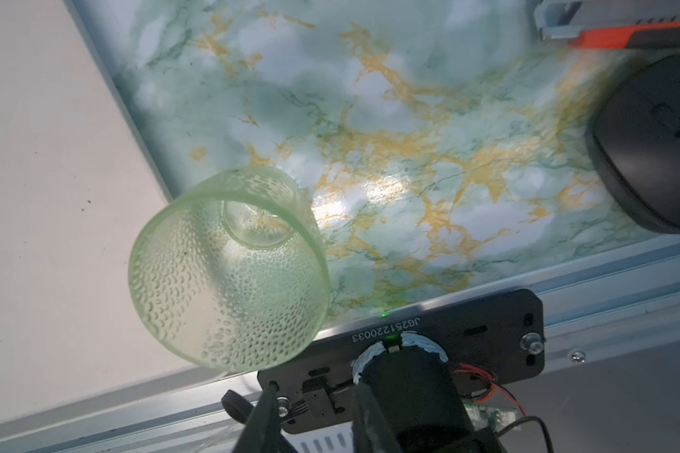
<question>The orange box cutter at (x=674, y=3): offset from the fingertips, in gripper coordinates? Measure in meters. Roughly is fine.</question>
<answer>It's 0.16 m to the right, 0.11 m up and 0.10 m forward.</answer>
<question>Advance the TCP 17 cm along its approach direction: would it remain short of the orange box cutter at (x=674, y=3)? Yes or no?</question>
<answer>no</answer>
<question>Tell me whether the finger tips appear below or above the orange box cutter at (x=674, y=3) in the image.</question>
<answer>The finger tips appear below the orange box cutter at (x=674, y=3) in the image.</answer>
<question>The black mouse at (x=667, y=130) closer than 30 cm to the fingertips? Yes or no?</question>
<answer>yes</answer>
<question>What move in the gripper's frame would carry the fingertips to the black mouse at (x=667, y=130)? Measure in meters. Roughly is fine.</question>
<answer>The hand-frame displacement from the fingertips to the black mouse at (x=667, y=130) is 0.17 m to the right, 0.06 m up and 0.09 m forward.</answer>
